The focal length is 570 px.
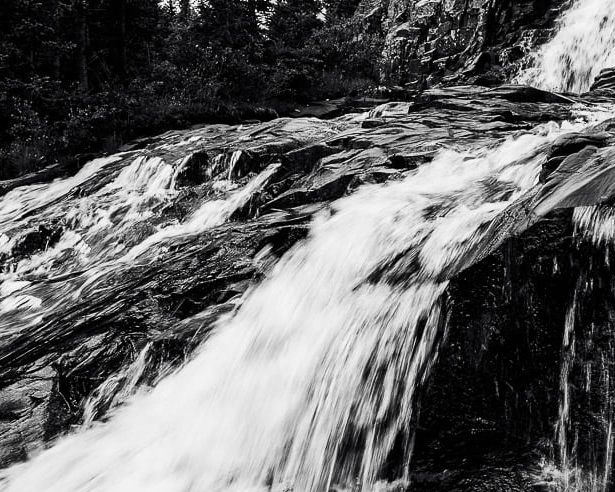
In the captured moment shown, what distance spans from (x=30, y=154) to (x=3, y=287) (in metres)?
8.80

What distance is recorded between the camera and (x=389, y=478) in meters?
3.90

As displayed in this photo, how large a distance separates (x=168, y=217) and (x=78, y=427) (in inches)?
223

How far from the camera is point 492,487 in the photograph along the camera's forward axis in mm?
3614

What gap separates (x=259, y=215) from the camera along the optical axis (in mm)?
8288

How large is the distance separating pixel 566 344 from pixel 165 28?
27.5 metres

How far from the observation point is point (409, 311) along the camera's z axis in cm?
447

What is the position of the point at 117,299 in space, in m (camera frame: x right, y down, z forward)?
(-2.17, 0.59, 6.85)

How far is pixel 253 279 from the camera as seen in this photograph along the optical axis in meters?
6.27

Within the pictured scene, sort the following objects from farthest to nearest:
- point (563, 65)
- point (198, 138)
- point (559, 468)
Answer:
point (563, 65), point (198, 138), point (559, 468)

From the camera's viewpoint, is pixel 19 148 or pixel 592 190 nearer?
pixel 592 190

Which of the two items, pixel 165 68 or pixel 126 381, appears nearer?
pixel 126 381

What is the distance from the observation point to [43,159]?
16701mm

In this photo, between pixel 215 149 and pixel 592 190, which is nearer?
pixel 592 190

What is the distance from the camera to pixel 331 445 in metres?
4.20

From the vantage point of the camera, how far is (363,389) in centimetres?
431

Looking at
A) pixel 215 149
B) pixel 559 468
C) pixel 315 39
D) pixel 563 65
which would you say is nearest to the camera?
pixel 559 468

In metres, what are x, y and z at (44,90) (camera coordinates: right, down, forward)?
(-8.49, -5.11, 18.98)

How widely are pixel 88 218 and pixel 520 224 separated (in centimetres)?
893

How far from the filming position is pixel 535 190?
5004 mm

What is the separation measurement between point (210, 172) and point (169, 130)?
571 centimetres

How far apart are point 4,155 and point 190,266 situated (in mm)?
12482

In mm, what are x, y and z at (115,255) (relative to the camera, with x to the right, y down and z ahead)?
(-3050, 118, 9475)
